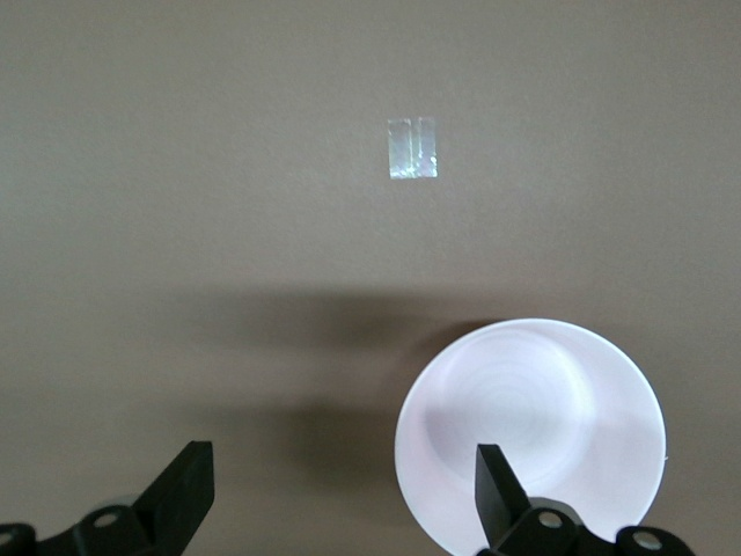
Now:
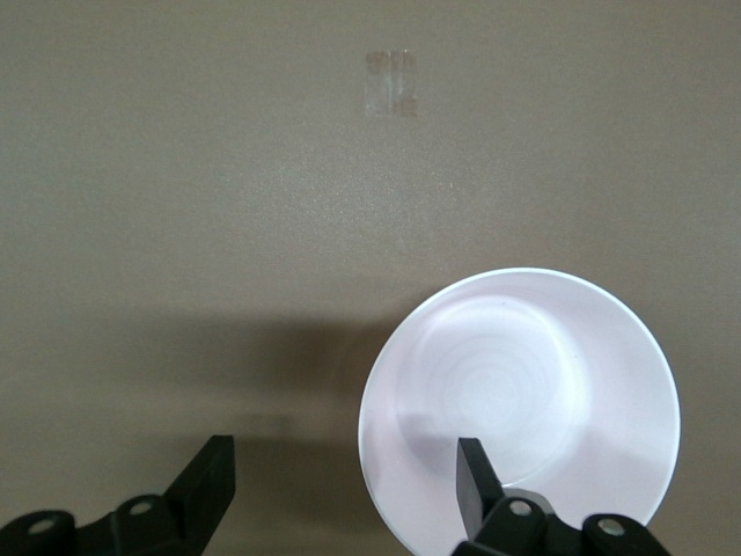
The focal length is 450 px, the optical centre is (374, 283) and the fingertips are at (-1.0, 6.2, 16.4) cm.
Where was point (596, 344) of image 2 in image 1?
[597, 371]
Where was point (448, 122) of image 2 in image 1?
[462, 179]
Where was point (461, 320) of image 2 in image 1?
[481, 350]
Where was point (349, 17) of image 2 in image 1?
[373, 93]
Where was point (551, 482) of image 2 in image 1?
[563, 482]
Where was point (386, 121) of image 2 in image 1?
[408, 180]
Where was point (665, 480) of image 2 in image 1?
[655, 482]
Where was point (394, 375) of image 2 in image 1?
[425, 397]
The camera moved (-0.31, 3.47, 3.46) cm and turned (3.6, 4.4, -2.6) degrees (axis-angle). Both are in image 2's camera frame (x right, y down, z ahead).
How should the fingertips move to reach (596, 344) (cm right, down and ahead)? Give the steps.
Same point in image 1: (597, 371)
Lens distortion: small
Without the rotation = (597, 371) rotated by (-3.6, -4.4, 2.6) degrees = (554, 406)
Parallax in y = 406 - 344 = 62 px
Pixels from centre = 406 - 283 = 123 px
Depth = (focal length * move down - pixels from centre * move ahead) / parallax = (450 * 3.47 - 123 * 3.46) / 62 = (1561.5 - 425.58) / 62 = 1135.92 / 62 = 18.3 cm
Right of the camera = (x - centre x) * depth / focal length = (596 - 374) * 18.3 / 450 = 9.0 cm
Down from the camera = (y - centre y) * depth / focal length = (344 - 283) * 18.3 / 450 = 2.5 cm
Offset = (right, down, depth) - fingertips = (9.0, 2.5, 18.3) - (-1.0, 6.2, 16.4) = (10.0, -3.7, 1.9) cm
Is that point where the fingertips would close? no
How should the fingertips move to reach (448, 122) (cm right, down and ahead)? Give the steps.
Same point in image 1: (462, 179)
Lens distortion: small
Without the rotation = (462, 179) rotated by (-3.6, -4.4, 2.6) degrees = (430, 213)
Parallax in y = 213 - 122 = 91 px
Pixels from centre = 213 - 283 = -70 px
Depth = (focal length * move down - pixels from centre * move ahead) / parallax = (450 * 3.47 - (-70) * 3.46) / 91 = (1561.5 - (-242.2)) / 91 = 1803.7 / 91 = 19.8 cm
Right of the camera = (x - centre x) * depth / focal length = (448 - 374) * 19.8 / 450 = 3.3 cm
Down from the camera = (y - centre y) * depth / focal length = (122 - 283) * 19.8 / 450 = -7.1 cm
Offset = (right, down, depth) - fingertips = (3.3, -7.1, 19.8) - (-1.0, 6.2, 16.4) = (4.3, -13.3, 3.4) cm
Is that point where the fingertips would close? no
